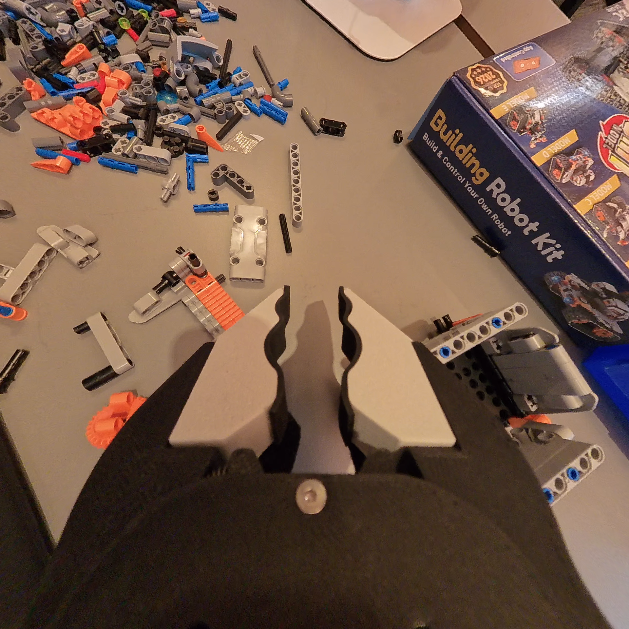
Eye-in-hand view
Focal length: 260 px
Input: Which is further off, point x=17, y=262 or point x=71, y=81?
[A] point x=71, y=81 [B] point x=17, y=262
Output: A
Input: Who is nearer to the camera, point x=31, y=321 or point x=170, y=583?
[A] point x=170, y=583 [B] point x=31, y=321
Output: A
Input: How far does point x=606, y=573 lie from the point of view of this shot?
[A] 331 millimetres [B] 633 millimetres [C] 173 millimetres
Output: C
Input: Depth to point x=45, y=22, please.
[A] 205 millimetres [B] 116 millimetres
Output: A
